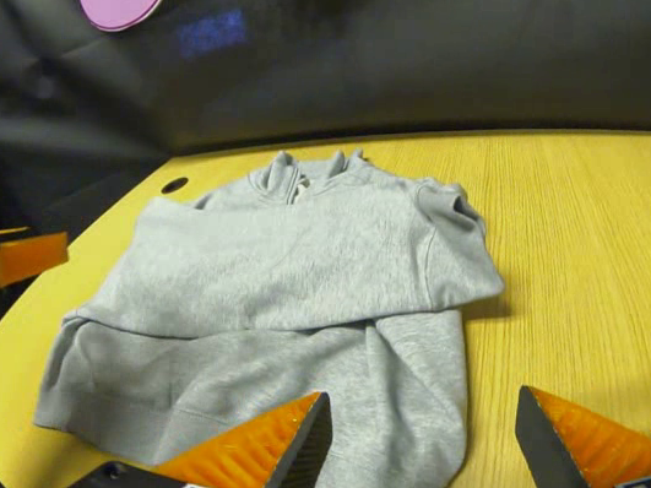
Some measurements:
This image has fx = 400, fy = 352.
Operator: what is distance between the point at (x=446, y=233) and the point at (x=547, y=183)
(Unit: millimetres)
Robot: Somewhere around 215 mm.
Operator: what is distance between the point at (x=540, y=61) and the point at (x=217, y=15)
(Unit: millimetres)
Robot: Somewhere around 502 mm.
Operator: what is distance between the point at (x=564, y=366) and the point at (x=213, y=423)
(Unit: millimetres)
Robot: Somewhere around 247 mm.
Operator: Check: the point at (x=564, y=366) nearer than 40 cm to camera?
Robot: yes
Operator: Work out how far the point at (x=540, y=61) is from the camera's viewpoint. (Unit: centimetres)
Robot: It's about 42.7 cm away.
